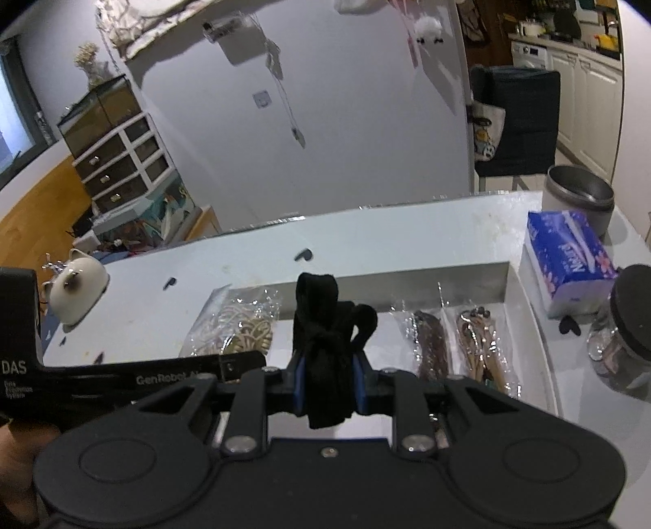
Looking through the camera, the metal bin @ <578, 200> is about 27.2cm away.
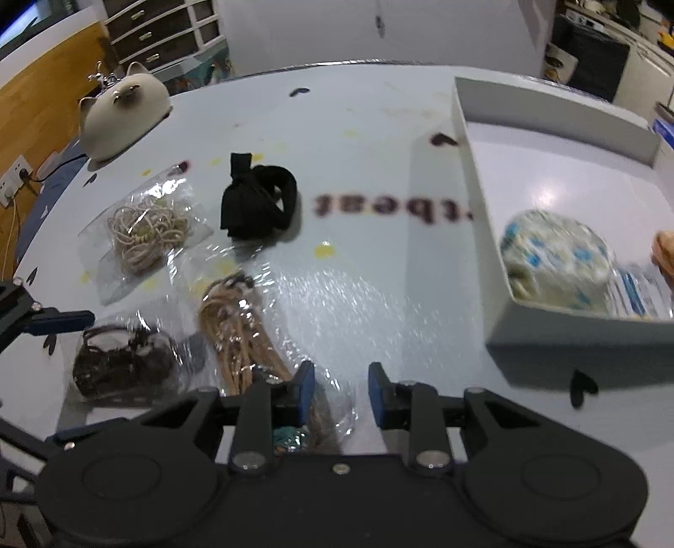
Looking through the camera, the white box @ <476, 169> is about 18.2cm away.
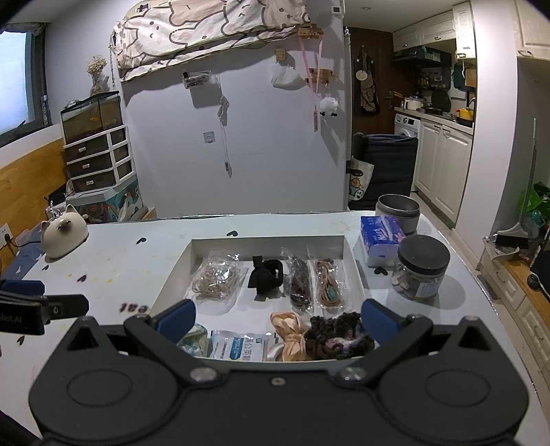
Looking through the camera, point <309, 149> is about 118.3cm away.
